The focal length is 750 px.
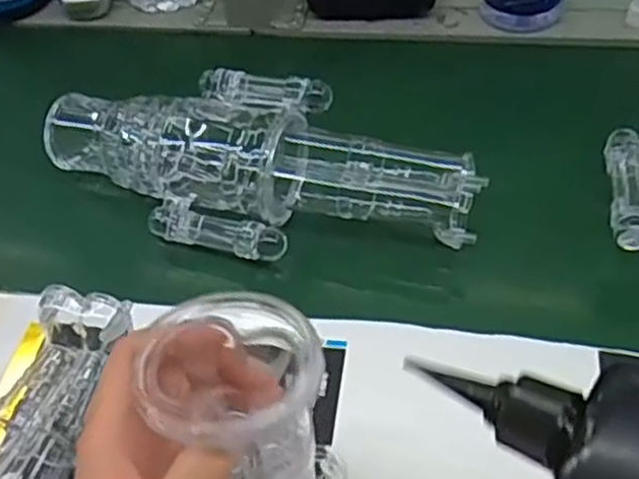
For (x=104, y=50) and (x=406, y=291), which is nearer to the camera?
(x=406, y=291)

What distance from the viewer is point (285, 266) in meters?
0.493

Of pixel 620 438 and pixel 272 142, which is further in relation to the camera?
pixel 272 142

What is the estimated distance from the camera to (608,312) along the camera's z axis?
0.474m

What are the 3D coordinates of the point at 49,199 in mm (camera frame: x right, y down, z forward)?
(-405, -60, 1122)

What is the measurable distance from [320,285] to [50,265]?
0.797m

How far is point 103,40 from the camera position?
722 millimetres

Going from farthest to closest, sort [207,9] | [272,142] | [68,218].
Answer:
[68,218] > [207,9] > [272,142]

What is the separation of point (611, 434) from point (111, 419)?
0.575 feet

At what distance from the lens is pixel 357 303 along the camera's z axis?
494mm

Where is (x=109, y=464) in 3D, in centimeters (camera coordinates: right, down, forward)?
(-7.7, 8.3, 27.6)

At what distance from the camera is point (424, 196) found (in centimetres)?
48.4

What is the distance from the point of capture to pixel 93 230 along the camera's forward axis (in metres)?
1.164

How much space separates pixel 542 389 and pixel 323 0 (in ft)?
1.616

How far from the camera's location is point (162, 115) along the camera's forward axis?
50.0cm

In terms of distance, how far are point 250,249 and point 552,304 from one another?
0.636 feet

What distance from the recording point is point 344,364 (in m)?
0.423

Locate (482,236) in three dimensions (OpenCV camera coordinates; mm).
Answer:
(104, -2, 487)

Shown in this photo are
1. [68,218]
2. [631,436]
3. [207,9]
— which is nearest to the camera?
[631,436]

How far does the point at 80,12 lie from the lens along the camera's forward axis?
679mm

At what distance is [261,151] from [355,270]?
0.098 meters

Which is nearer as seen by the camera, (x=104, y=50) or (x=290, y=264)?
(x=290, y=264)

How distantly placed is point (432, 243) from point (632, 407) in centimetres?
27.0
